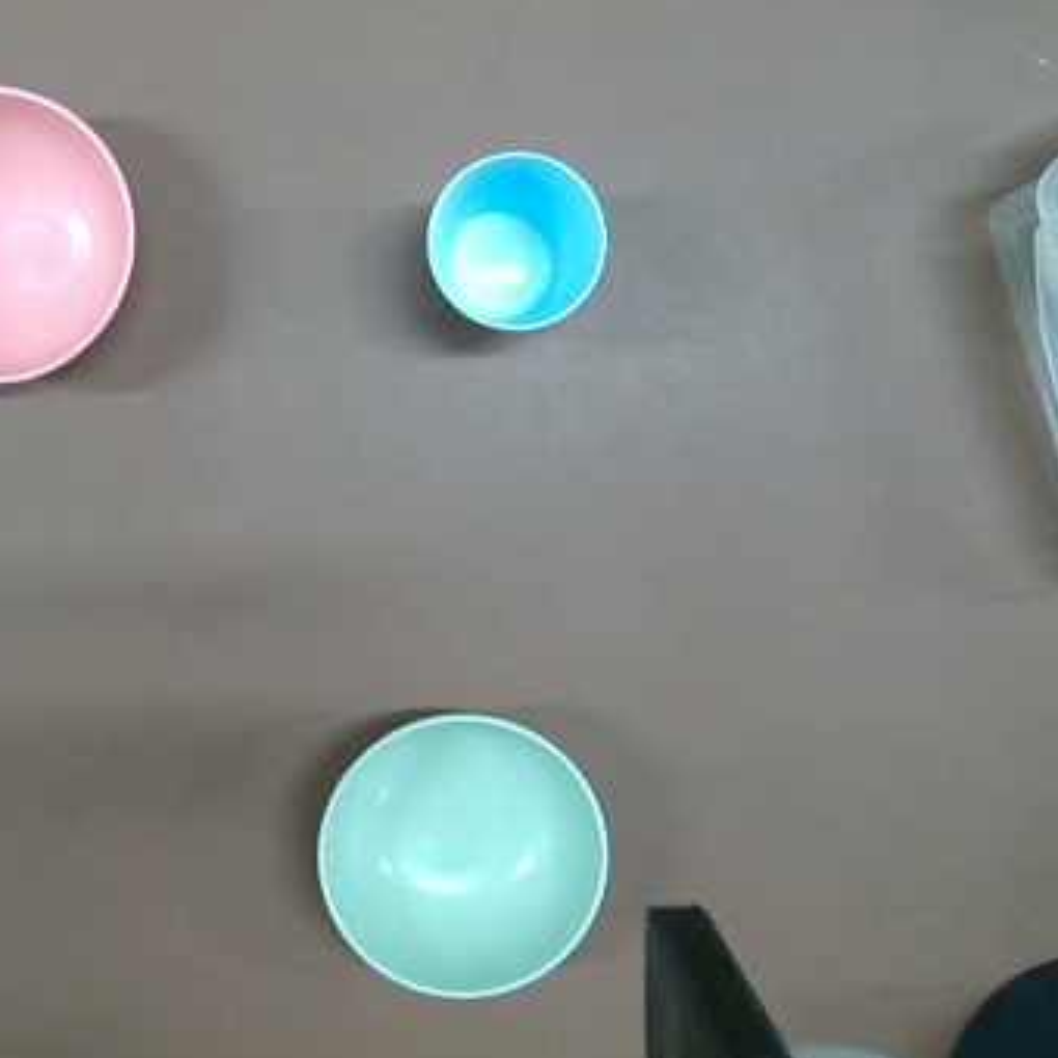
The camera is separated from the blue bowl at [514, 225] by 0.59 metres.
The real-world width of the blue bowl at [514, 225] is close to 0.08 metres.
